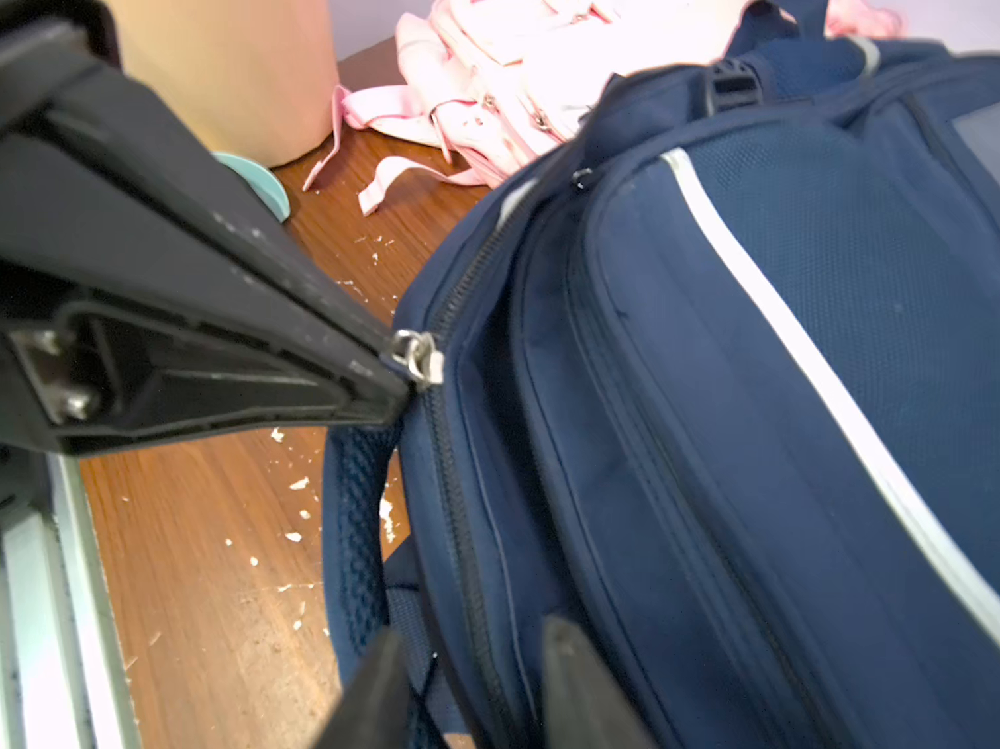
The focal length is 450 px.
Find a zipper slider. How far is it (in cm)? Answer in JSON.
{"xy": [416, 354], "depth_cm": 10.8}
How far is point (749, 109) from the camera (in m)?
0.166
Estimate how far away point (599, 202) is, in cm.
14.4
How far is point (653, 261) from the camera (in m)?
0.138
